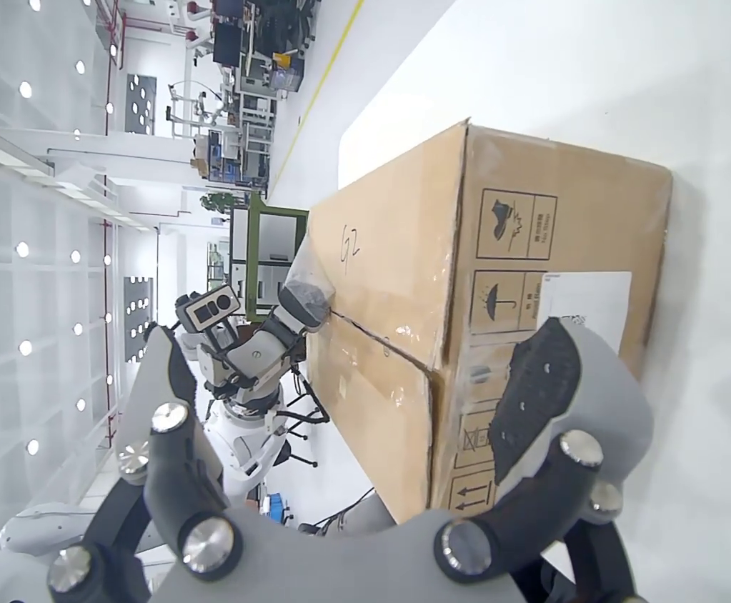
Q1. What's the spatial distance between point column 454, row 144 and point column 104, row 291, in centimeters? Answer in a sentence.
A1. From point column 454, row 144 to point column 104, row 291 it is 780.4cm.

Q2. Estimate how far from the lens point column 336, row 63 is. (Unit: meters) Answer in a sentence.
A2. Relative to the camera, point column 336, row 63 sits at a depth of 3.021m.

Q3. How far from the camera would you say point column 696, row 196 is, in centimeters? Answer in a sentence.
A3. Along the camera's viewing axis, point column 696, row 196 is 19.7cm out.

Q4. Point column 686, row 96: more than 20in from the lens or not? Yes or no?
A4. No

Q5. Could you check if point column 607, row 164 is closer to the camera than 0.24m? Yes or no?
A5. Yes

